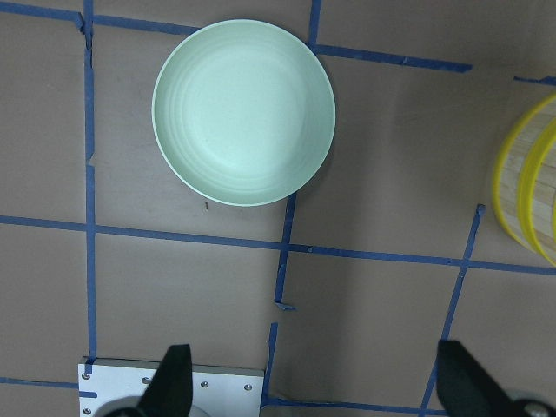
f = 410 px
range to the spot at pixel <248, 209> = 0.503 meters.
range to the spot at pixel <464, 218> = 0.519 meters.
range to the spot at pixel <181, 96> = 0.447 meters.
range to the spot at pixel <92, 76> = 0.443 meters.
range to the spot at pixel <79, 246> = 0.507 meters.
